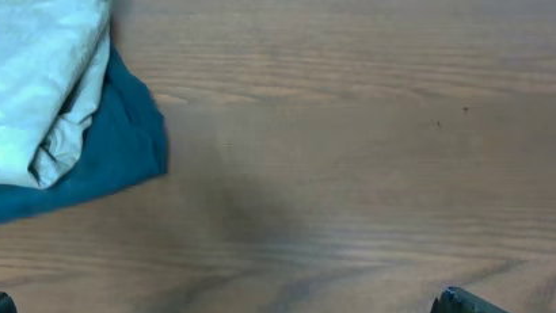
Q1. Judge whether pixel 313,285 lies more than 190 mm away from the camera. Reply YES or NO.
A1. YES

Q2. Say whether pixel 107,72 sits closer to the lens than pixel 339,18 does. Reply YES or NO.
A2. YES

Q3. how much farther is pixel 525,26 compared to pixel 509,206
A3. 141 mm

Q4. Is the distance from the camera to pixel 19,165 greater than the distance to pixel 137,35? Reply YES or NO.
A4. NO

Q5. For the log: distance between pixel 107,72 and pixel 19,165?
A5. 143 mm

